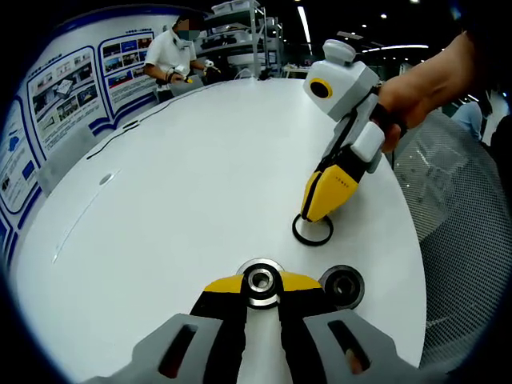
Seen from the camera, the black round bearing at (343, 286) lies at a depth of 10.9 cm.
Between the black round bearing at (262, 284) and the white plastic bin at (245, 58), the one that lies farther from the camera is the white plastic bin.
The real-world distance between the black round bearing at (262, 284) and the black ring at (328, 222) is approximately 10.0 cm.
